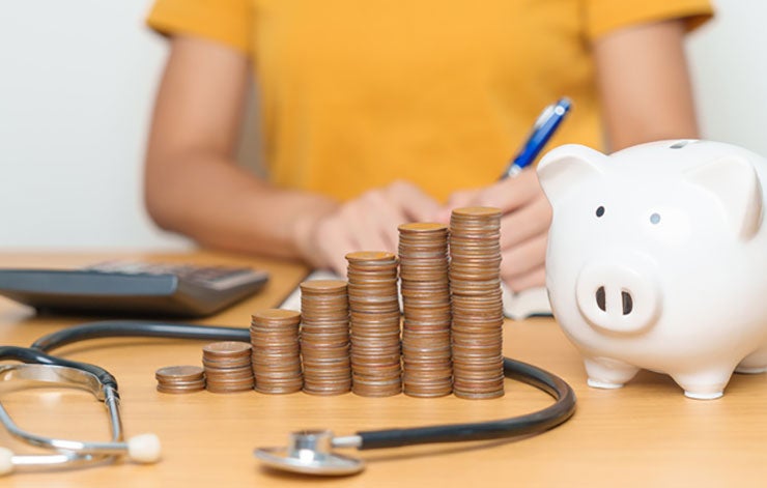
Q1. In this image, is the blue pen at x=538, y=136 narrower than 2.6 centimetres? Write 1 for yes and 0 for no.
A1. 1

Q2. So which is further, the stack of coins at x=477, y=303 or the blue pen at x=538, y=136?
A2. the blue pen

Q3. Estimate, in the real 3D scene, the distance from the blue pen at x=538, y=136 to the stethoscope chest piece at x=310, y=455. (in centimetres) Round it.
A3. 39 centimetres

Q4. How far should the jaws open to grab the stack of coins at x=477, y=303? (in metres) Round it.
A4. 0.02 metres

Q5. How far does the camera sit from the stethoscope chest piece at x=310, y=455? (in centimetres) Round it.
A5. 62 centimetres

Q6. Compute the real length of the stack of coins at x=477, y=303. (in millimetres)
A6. 80 millimetres

